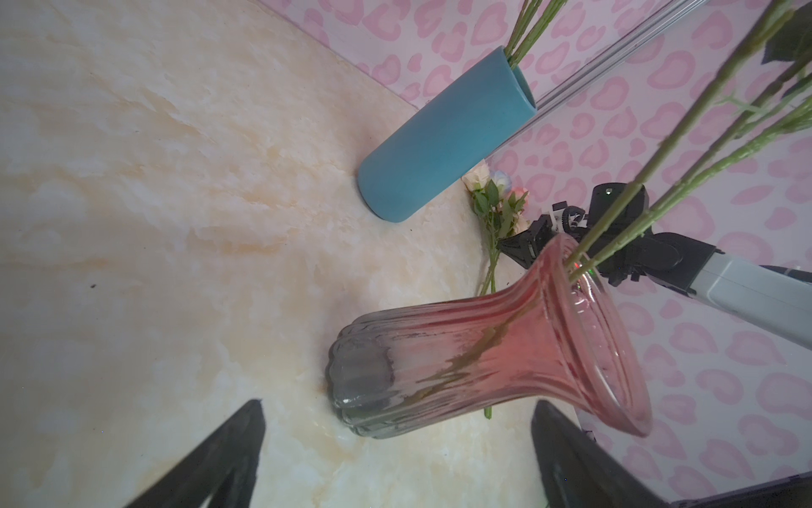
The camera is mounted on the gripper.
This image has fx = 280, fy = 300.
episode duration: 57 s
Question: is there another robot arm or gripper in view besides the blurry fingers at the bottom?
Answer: Yes, there's a black and silver one on the right.

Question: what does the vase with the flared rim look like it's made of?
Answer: It looks like clear glass with a pink tint.

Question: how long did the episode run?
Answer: 57 s

Question: Calculate the gripper-frame translation, excluding approach, that aligns the gripper with the blue vase at column 443, row 141.
Answer: Right: 0.056 meters, up: 0.052 meters

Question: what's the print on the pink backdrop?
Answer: heart shapes

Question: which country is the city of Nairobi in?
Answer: Kenya

